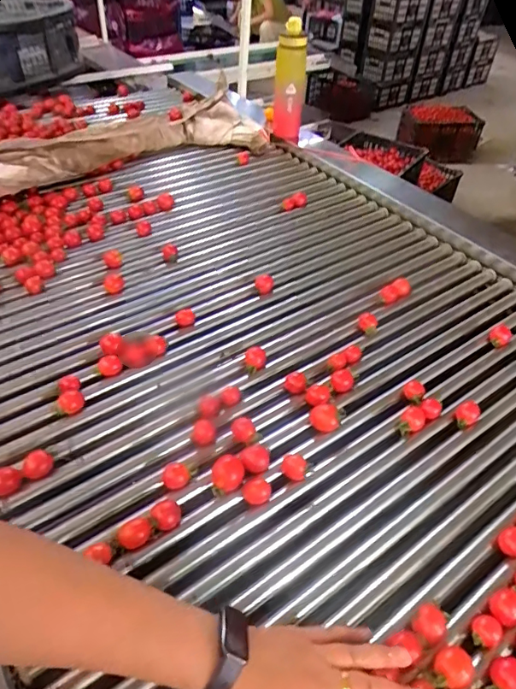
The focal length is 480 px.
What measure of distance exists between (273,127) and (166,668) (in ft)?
3.287

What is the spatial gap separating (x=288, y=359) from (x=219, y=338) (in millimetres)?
104

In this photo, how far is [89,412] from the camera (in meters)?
0.575

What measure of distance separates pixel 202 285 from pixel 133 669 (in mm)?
534

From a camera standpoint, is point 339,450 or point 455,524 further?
point 339,450

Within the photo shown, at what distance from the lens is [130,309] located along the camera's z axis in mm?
712

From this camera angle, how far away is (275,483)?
535 millimetres

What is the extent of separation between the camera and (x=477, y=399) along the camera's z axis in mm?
621

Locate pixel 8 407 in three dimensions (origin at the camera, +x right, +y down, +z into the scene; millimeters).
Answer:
(-301, 76, 574)

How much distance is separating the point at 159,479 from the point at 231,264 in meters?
0.406

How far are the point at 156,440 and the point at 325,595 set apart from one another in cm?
24.6

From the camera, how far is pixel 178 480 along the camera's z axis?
50.8 cm

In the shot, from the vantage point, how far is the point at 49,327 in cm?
67.3

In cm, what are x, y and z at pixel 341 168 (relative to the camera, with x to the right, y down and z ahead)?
(17.7, -37.2, 101.0)

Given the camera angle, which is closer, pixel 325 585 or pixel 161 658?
pixel 161 658

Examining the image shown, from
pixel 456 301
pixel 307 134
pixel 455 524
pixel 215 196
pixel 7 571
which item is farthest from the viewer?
pixel 307 134

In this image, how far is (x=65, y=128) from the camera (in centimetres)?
107.6

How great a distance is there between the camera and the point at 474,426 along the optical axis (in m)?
0.585

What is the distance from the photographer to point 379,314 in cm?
71.9

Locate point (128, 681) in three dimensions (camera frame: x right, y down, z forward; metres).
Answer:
(-0.106, 0.275, 0.389)

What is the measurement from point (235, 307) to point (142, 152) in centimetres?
47.1

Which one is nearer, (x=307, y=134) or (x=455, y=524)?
(x=455, y=524)

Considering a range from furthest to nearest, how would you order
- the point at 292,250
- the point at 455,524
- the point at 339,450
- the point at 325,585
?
1. the point at 292,250
2. the point at 339,450
3. the point at 455,524
4. the point at 325,585
